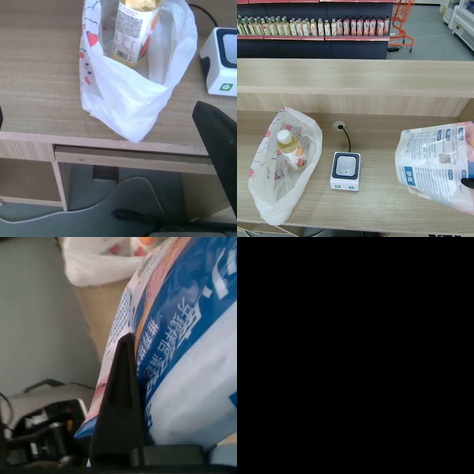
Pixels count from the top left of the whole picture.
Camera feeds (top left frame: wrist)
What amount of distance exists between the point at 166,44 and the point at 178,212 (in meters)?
0.759

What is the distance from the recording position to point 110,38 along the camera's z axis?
0.516 meters

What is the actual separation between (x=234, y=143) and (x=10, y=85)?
0.395 metres

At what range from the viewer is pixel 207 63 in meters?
0.476

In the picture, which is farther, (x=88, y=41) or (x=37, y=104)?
(x=37, y=104)

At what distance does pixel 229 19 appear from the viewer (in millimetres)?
612

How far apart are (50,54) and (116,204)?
0.716m

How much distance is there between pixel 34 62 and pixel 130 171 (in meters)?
0.747

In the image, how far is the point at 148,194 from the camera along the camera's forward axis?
1041 millimetres

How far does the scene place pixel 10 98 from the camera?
40.0cm

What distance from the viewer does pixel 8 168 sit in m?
0.879

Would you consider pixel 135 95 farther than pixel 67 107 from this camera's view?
No

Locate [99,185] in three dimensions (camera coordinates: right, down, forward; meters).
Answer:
(-0.083, 0.277, 1.028)

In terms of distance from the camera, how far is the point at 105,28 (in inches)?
20.68

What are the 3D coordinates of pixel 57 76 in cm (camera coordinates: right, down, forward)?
(-11.2, -7.6, 44.2)

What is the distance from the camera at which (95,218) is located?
0.958 m
